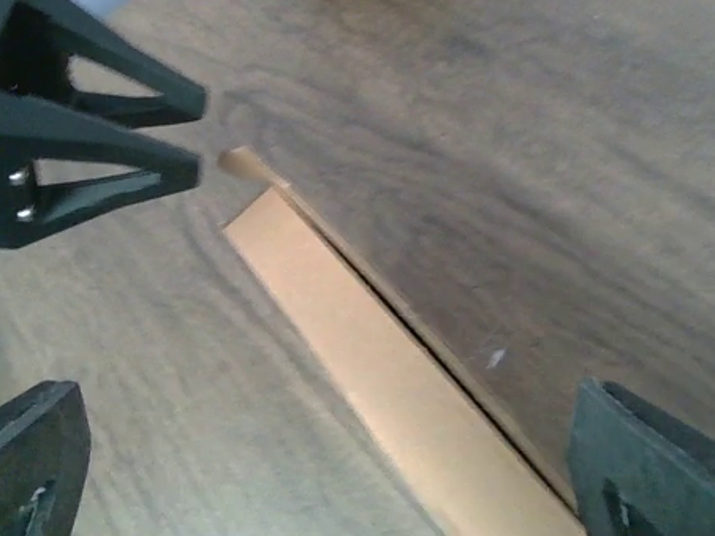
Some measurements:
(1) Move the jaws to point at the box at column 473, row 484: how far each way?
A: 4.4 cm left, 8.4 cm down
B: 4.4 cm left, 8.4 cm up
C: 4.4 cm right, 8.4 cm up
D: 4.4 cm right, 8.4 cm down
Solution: D: 4.4 cm right, 8.4 cm down
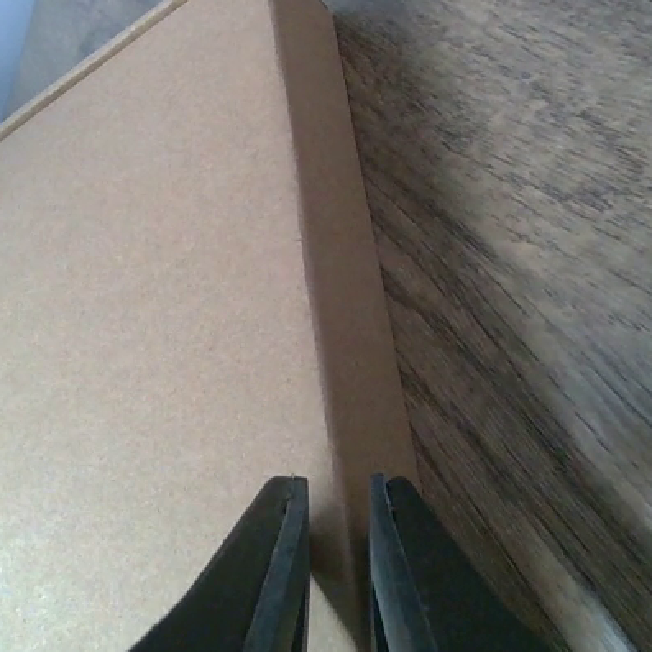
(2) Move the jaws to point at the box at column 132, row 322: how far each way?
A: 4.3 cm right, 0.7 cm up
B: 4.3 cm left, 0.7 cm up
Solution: B: 4.3 cm left, 0.7 cm up
